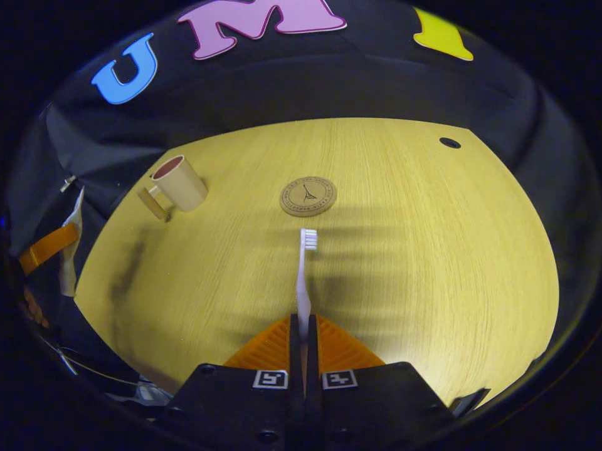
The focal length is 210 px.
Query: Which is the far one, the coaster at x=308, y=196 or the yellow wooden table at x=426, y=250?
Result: the coaster
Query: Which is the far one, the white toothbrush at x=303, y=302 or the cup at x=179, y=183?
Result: the cup
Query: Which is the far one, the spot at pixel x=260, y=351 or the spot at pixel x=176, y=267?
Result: the spot at pixel x=176, y=267
